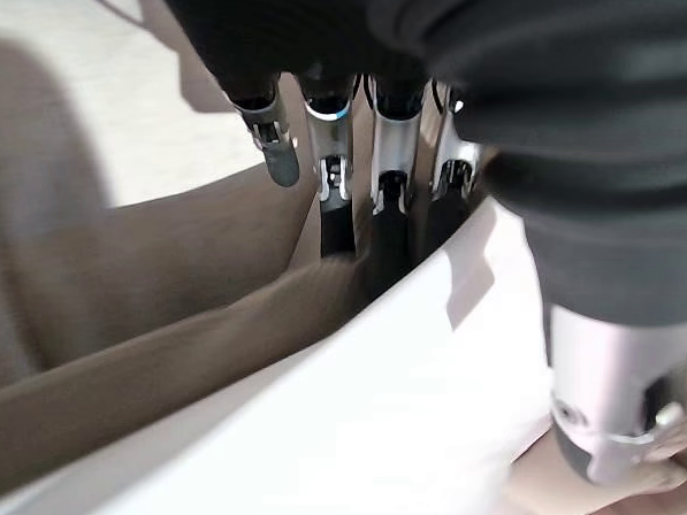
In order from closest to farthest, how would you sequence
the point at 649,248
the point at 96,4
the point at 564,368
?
1. the point at 649,248
2. the point at 564,368
3. the point at 96,4

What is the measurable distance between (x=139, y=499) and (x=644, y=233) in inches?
4.58

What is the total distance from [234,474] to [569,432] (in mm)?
92

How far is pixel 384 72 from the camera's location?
0.260ft

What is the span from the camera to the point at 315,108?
0.128 metres

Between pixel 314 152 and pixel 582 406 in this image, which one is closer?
pixel 582 406

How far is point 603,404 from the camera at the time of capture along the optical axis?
0.085 metres

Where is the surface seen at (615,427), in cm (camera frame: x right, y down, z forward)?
(6.7, 4.2, 8.7)

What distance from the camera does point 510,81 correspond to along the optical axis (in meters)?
0.057

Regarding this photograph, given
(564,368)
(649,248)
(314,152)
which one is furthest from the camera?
(314,152)

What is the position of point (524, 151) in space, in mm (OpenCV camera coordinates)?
(32, -19, 65)

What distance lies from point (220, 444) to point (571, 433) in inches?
3.67

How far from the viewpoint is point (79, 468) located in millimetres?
89

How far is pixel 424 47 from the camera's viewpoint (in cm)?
6.4

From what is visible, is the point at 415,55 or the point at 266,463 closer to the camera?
the point at 415,55

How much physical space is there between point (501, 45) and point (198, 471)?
0.111 m

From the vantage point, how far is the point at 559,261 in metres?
0.073

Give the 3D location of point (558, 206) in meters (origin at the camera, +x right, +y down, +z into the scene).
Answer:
(0.038, -0.009, 0.065)

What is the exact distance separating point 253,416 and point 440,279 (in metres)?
0.066

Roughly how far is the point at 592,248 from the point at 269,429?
0.088 m

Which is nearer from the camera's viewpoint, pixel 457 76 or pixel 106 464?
pixel 457 76

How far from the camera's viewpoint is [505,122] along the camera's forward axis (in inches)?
2.45

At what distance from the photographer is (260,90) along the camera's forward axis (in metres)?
0.109
